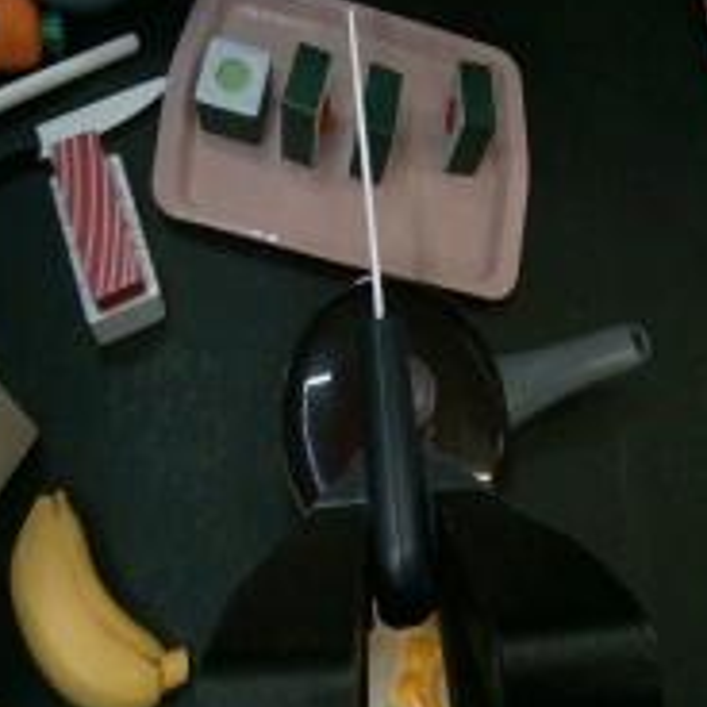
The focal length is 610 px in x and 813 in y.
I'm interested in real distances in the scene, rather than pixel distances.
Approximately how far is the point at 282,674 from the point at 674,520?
0.33 metres

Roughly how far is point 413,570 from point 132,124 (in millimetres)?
321

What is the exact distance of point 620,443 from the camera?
34.1cm

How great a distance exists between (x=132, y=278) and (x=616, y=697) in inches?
10.90

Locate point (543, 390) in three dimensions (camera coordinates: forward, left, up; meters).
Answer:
(0.312, -0.100, -0.014)

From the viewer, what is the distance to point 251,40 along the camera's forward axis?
1.313 ft

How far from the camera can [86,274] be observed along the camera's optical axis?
303 mm

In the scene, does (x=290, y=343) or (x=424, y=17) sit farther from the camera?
(x=424, y=17)

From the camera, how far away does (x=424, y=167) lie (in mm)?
384

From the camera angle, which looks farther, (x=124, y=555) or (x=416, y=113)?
(x=416, y=113)

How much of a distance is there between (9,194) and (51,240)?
0.105ft

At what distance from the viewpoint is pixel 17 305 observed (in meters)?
0.32

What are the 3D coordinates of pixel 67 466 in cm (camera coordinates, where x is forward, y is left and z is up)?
(30.0, 14.0, -4.2)

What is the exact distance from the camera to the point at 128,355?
1.055 feet

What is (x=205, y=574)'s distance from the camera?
0.29 meters

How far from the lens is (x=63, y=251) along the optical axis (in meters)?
0.33

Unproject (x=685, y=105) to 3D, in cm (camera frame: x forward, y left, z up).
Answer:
(43.3, -24.4, 13.6)

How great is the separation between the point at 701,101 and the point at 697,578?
0.27m

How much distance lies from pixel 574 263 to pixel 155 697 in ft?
0.97

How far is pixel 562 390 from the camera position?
31.5cm

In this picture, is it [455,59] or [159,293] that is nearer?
[159,293]
